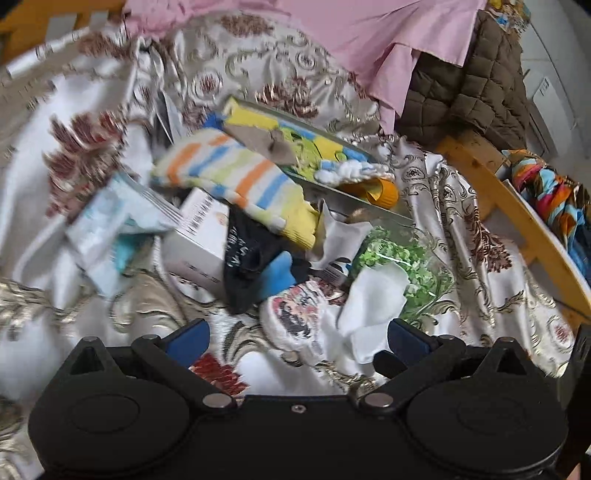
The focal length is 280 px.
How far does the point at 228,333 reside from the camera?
0.567 feet

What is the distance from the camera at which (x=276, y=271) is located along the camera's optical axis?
0.213 metres

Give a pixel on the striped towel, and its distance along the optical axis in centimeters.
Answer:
[236,181], 22.8 centimeters

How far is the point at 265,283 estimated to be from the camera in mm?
202

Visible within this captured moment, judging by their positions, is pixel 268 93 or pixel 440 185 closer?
pixel 268 93

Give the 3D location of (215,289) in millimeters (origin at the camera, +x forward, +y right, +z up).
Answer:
(200, -62, -26)

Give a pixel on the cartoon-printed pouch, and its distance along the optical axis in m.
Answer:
(296, 314), 0.218 m

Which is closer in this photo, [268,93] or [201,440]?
[201,440]

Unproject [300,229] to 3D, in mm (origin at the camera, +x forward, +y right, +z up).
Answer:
(248, 1, 23)

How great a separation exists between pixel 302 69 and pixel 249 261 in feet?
1.997

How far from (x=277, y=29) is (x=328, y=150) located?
418 mm

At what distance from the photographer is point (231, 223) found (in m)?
0.215

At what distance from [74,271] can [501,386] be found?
0.731 feet

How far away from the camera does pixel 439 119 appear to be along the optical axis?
2.408 ft

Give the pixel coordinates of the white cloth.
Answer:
[373, 299]

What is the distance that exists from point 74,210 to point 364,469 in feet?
0.705

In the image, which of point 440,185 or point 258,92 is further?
point 440,185

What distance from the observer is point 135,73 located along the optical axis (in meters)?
0.238

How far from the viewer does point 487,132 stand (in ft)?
2.244

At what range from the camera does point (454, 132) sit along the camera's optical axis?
737mm

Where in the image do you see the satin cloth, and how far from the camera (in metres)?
[74, 325], 0.121 metres
